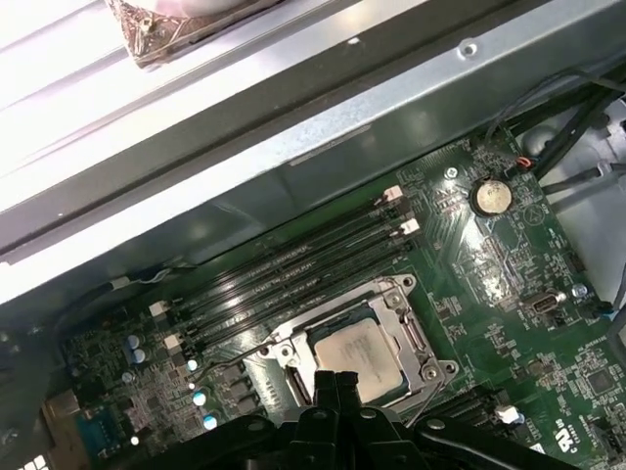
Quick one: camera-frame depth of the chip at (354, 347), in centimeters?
22.0 centimeters or so.

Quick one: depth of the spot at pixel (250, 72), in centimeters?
26.8 centimeters or so.

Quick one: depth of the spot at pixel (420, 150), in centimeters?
21.8 centimeters or so.

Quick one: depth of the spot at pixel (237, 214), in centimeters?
17.2 centimeters or so.

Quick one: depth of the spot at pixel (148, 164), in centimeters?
8.5 centimeters or so.

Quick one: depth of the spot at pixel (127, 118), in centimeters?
26.8 centimeters or so.

